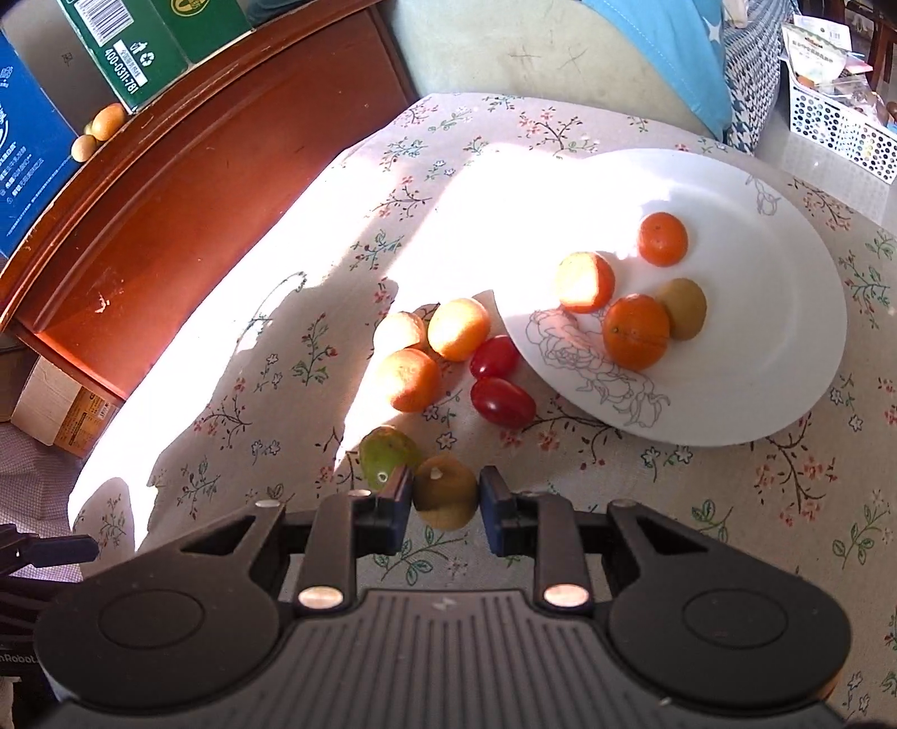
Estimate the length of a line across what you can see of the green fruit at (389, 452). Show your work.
Real span ~ 2.8 cm
Edge pixels: (360, 471), (411, 439)
Apparent span = sqrt((411 - 360)**2 + (471 - 439)**2) = 60 px
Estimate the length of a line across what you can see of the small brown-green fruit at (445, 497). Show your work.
Real span ~ 2.6 cm
Edge pixels: (445, 453), (445, 530)
Apparent span = 530 - 453 = 77 px
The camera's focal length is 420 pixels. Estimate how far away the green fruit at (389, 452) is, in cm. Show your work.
Distance = focal length * real span / apparent span = 420 * 2.8 / 60 = 19.6 cm
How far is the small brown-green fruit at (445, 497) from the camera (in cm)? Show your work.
Distance = focal length * real span / apparent span = 420 * 2.6 / 77 = 14.2 cm
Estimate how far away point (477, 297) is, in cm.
23.5
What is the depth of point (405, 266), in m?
0.27
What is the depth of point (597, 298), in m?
0.18
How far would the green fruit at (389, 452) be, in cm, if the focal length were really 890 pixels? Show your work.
Distance = focal length * real span / apparent span = 890 * 2.8 / 60 = 41.5 cm
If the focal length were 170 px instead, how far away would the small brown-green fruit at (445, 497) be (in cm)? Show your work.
Distance = focal length * real span / apparent span = 170 * 2.6 / 77 = 5.7 cm
